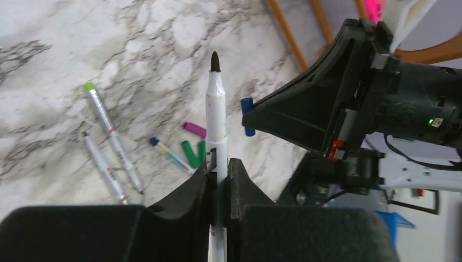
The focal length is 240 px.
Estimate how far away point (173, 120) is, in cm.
31.2
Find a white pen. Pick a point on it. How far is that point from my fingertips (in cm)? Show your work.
Where the fingertips would meet: pixel (221, 163), depth: about 14.9 cm
White pen: pixel (89, 87), depth: about 23.9 cm
Forward = object depth - fingertip depth = 23.9 - 14.9 = 9.0 cm
Right of the fingertips: about -14.0 cm
Down from the fingertips: about -6.6 cm
Distance = sqrt(forward^2 + right^2 + down^2) = sqrt(9.0^2 + (-14.0)^2 + (-6.6)^2) = 17.9 cm
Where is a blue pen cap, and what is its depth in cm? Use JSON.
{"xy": [247, 101], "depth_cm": 22.8}
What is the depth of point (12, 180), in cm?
20.2
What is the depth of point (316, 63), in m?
0.202
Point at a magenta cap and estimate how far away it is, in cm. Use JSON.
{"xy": [189, 126], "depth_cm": 31.8}
